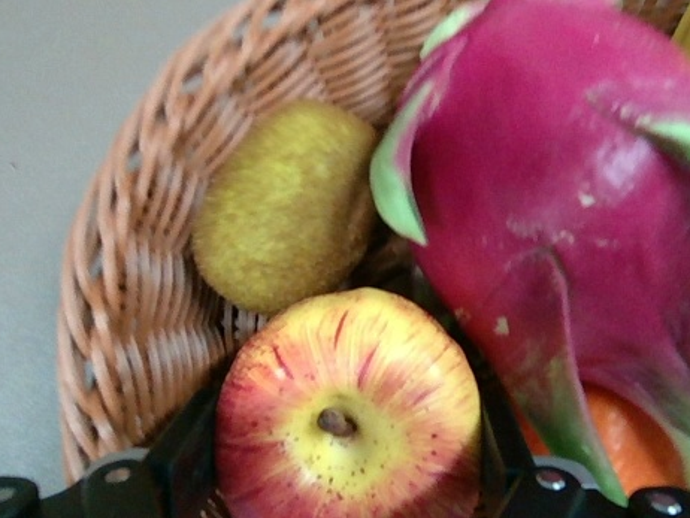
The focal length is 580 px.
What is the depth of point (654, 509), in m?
0.10
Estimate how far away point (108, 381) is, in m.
0.14
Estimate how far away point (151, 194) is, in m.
0.16
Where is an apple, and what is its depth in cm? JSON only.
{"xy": [348, 432], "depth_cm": 13.7}
